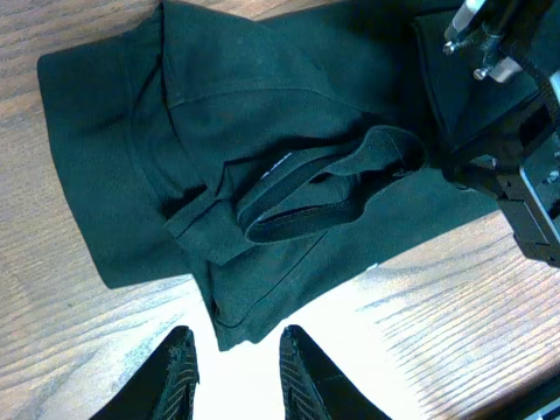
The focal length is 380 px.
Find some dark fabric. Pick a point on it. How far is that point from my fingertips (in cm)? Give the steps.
Where the fingertips would meet: at (234, 344), depth ≈ 9.5 cm
Dark fabric: at (214, 105), depth ≈ 27.4 cm
Forward = object depth - fingertip depth = 27.4 - 9.5 = 17.9 cm
Right of the fingertips ≈ -1.7 cm
Down from the fingertips ≈ -10.9 cm
Total distance = sqrt(forward^2 + right^2 + down^2) = sqrt(17.9^2 + (-1.7)^2 + (-10.9)^2) = 21.0 cm
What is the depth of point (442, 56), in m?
0.287
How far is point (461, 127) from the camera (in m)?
0.285
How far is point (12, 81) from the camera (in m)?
0.283
